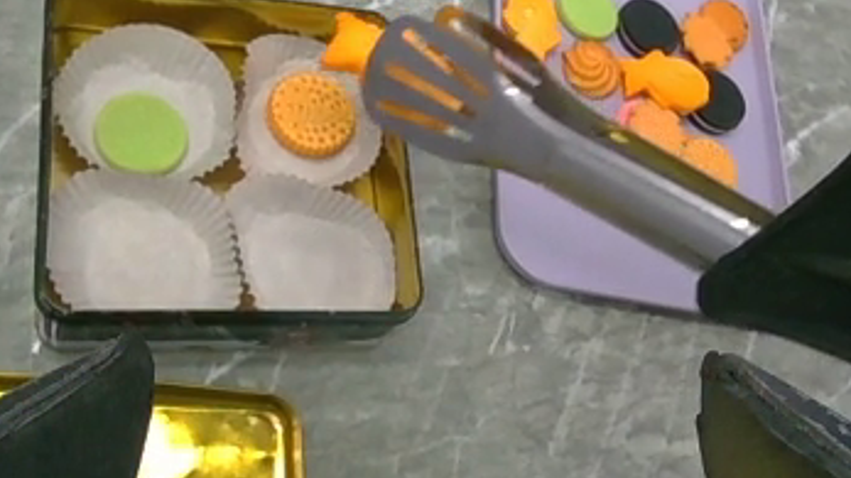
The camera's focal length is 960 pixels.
Input: Toward the orange cookie at 307,106 in the image: is the gold tin at 84,3 moved up or down?
Output: down
Input: Is the gold tin at 84,3 to the left or right of the orange cookie at 307,106 in the image?
Output: left
Input: The orange cookie at 307,106 stays where it is. Does the lime green cookie at 138,131 need to be moved left or right to reach it?
Output: right
